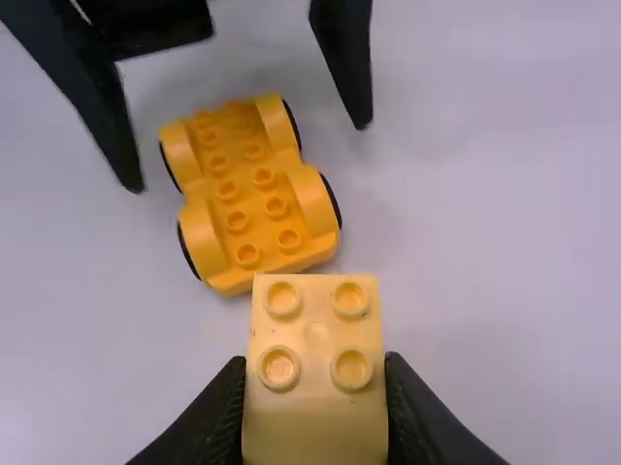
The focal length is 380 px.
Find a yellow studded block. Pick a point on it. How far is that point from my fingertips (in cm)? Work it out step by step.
Where the fingertips would meet: pixel (314, 376), depth ≈ 9.5 cm
Yellow studded block: pixel (315, 389), depth ≈ 8.5 cm
Ahead = object depth − fingertip depth = 8.5 − 9.5 = -1.0 cm
Right of the fingertips ≈ 0.0 cm
Down from the fingertips ≈ 0.0 cm
Distance = √(ahead² + right² + down²) = √((-1.0)² + 0.0² + 0.0²) = 1.0 cm
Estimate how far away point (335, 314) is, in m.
0.093
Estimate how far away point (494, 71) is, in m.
0.208
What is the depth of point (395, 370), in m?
0.082
